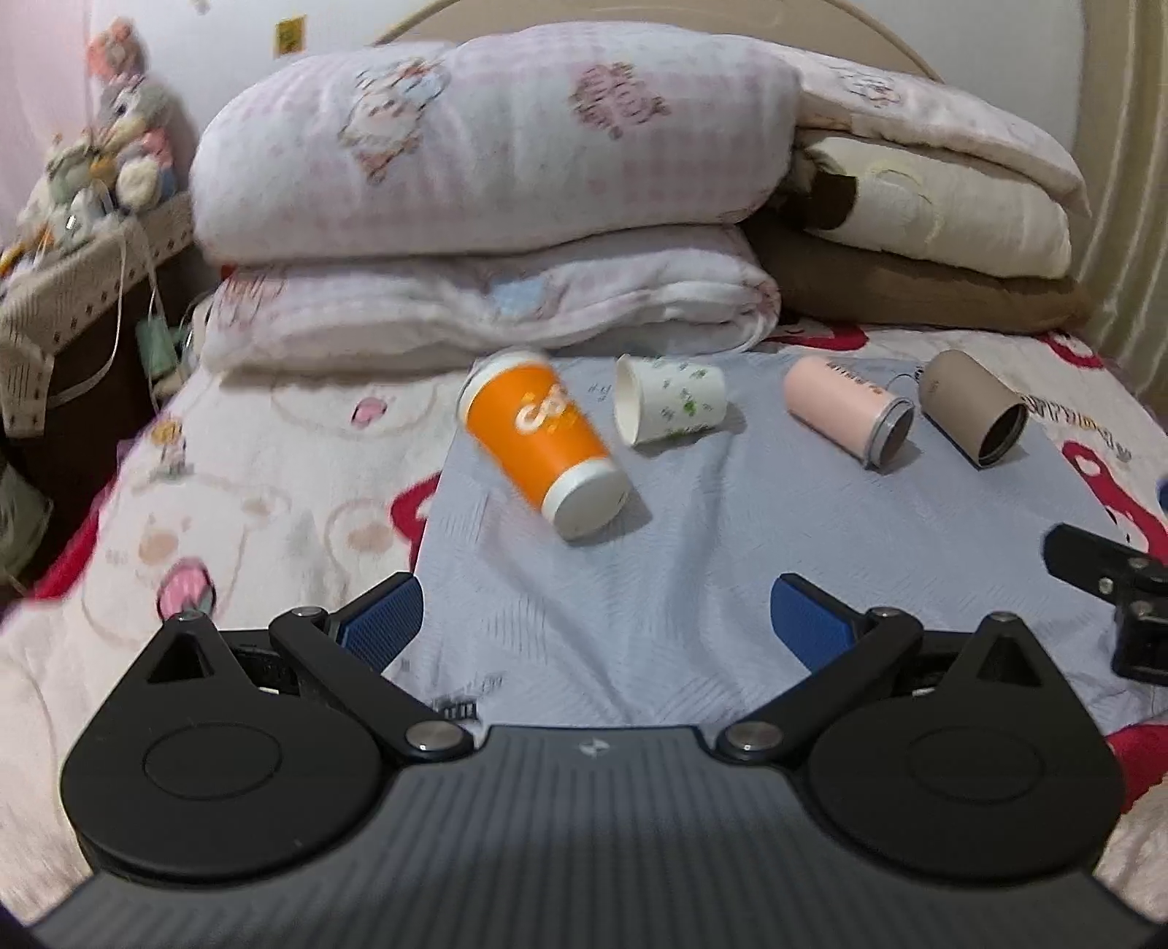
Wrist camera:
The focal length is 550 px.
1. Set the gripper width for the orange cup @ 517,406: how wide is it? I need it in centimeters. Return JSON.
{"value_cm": 6.7}
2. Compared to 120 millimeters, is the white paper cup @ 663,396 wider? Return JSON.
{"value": false}
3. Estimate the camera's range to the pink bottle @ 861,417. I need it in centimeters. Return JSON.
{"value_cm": 39.6}
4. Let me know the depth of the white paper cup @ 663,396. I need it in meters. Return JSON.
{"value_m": 0.412}
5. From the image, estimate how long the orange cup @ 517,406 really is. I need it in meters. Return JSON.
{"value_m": 0.150}
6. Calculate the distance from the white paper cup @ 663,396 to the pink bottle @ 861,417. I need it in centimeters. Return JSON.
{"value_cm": 16.2}
